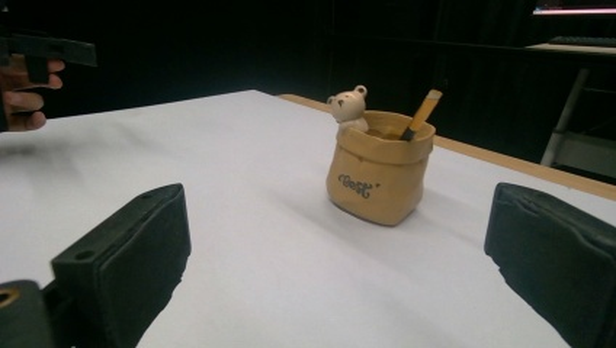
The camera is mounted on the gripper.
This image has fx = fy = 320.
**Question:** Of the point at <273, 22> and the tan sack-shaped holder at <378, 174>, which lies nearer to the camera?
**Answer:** The tan sack-shaped holder at <378, 174>, by the look of it.

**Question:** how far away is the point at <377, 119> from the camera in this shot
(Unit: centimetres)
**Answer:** 29 cm or so.

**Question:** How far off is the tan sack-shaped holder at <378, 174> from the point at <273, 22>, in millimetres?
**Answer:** Somewhere around 1238 mm.

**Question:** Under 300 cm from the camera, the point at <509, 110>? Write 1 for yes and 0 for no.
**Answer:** 1

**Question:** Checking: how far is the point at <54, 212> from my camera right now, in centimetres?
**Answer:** The camera is 27 cm from the point at <54, 212>.

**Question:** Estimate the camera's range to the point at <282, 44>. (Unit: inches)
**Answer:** The camera is 54 in from the point at <282, 44>.

